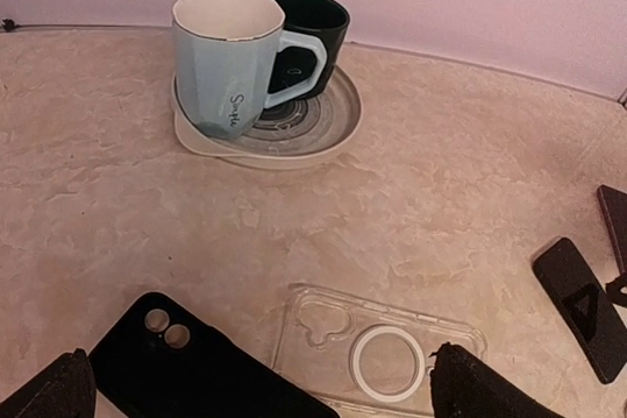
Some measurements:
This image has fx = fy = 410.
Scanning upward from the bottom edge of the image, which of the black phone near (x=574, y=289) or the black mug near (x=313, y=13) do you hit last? the black mug
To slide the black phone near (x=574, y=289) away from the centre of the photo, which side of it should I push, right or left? left
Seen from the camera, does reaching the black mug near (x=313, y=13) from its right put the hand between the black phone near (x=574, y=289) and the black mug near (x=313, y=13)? yes
